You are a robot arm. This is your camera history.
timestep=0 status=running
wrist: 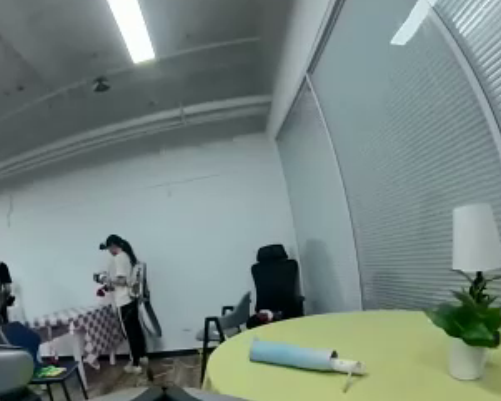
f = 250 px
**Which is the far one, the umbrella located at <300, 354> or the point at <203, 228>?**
the point at <203, 228>

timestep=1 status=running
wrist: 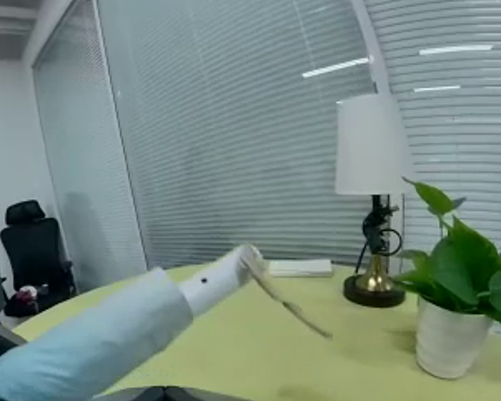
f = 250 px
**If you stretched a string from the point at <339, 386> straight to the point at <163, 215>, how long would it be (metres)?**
approx. 0.99 m

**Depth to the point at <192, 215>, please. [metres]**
approx. 1.02 m

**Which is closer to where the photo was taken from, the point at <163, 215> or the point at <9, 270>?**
the point at <163, 215>

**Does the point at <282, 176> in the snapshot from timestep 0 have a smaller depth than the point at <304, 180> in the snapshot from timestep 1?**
nope

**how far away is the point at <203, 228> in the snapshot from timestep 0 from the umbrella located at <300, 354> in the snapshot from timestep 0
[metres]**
approx. 2.41 m

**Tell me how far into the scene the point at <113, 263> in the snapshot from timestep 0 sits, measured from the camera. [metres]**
approx. 2.33 m

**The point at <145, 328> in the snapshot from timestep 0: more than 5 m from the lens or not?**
nope

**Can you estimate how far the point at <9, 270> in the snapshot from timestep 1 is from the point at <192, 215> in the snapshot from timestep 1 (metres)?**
approx. 1.83 m

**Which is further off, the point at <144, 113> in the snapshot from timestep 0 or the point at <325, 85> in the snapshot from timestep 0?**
the point at <144, 113> in the snapshot from timestep 0

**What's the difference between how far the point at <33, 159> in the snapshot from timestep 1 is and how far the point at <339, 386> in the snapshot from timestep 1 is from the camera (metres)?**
approx. 1.43 m

